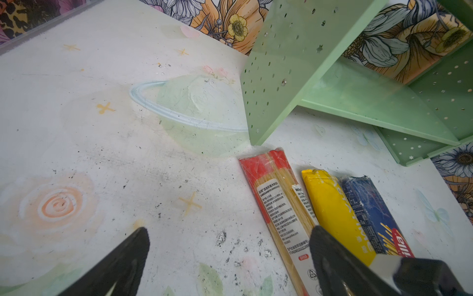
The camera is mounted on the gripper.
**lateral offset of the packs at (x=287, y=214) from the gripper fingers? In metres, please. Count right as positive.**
0.085

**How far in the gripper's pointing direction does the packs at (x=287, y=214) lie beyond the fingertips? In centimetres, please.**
11.1

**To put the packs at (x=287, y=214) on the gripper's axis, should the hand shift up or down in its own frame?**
down

